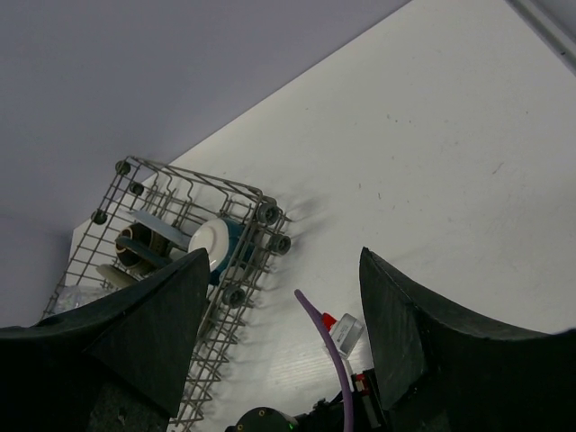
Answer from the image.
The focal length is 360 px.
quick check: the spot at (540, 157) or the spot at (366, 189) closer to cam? spot at (540, 157)
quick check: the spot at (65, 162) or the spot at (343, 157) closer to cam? spot at (343, 157)
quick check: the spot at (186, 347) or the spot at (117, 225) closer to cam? spot at (186, 347)
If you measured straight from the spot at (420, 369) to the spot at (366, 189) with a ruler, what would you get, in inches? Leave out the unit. 17.8
